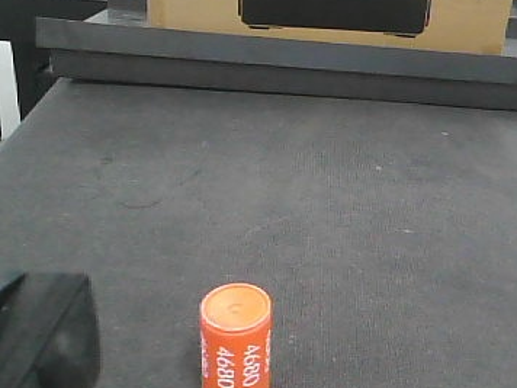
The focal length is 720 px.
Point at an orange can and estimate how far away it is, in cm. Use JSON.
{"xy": [235, 311], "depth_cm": 46.3}
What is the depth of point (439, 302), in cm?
60.3
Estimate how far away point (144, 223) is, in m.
0.669
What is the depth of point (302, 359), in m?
0.535
